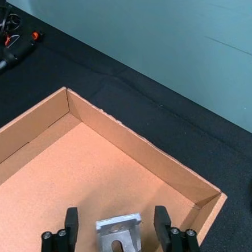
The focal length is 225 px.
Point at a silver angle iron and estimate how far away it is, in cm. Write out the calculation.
Location: (117, 242)
Edges: (97, 238), (140, 236)
Size in the image = √((140 - 97)² + (238 - 236)²) = 43 px
True size ≈ 3.5 cm
Depth = focal length · true size / size in the image = 225 · 3.5 / 43 = 18.3 cm
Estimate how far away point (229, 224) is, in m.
0.215
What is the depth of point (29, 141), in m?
0.260
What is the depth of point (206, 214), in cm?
18.8
